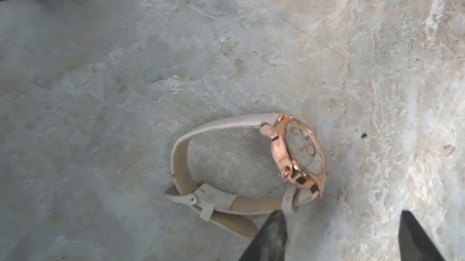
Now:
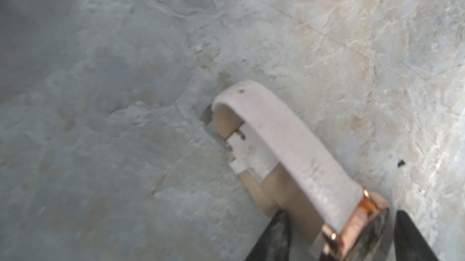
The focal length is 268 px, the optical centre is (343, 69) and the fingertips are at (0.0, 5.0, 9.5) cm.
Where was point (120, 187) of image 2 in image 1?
[154, 137]
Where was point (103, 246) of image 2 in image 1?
[136, 181]
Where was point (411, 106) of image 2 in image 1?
[373, 94]
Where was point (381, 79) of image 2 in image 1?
[353, 72]
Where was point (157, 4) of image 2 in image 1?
[196, 7]
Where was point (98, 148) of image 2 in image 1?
[141, 107]
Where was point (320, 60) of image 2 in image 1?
[310, 55]
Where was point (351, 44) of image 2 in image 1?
[332, 46]
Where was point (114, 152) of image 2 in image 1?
[153, 111]
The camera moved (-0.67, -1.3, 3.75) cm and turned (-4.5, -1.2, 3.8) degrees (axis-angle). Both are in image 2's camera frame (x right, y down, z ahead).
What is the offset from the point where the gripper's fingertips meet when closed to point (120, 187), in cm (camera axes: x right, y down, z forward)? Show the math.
In image 1: (154, 137)
Lens distortion: small
With the camera's turn undone = (154, 137) rotated by (4.5, 1.2, -3.8) degrees = (170, 126)
Parallax in y = 126 - 187 = -61 px
Pixels from centre = 126 - 69 = 57 px
Depth = (focal length * move down - pixels from centre * move ahead) / parallax = (268 * (-1.3) - 57 * 3.75) / (-61) = (-348.4 - 213.75) / (-61) = -562.15 / (-61) = 9.2 cm
Right of the camera ~ -7.7 cm
Down from the camera ~ 3.8 cm
From the fingertips = (right, down, depth) - fingertips = (-7.7, 3.8, 9.2) - (0.0, 5.0, 9.5) = (-7.7, -1.2, -0.3) cm
Between the fingers? no
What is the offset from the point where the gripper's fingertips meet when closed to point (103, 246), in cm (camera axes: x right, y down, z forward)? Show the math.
In image 1: (136, 181)
Lens distortion: small
With the camera's turn undone = (136, 181) rotated by (4.5, 1.2, -3.8) degrees = (158, 168)
Parallax in y = 168 - 246 = -78 px
Pixels from centre = 168 - 69 = 99 px
Depth = (focal length * move down - pixels from centre * move ahead) / parallax = (268 * (-1.3) - 99 * 3.75) / (-78) = (-348.4 - 371.25) / (-78) = -719.65 / (-78) = 9.2 cm
Right of the camera ~ -8.3 cm
Down from the camera ~ 5.7 cm
From the fingertips = (right, down, depth) - fingertips = (-8.3, 5.7, 9.2) - (0.0, 5.0, 9.5) = (-8.3, 0.7, -0.3) cm
Between the fingers? no
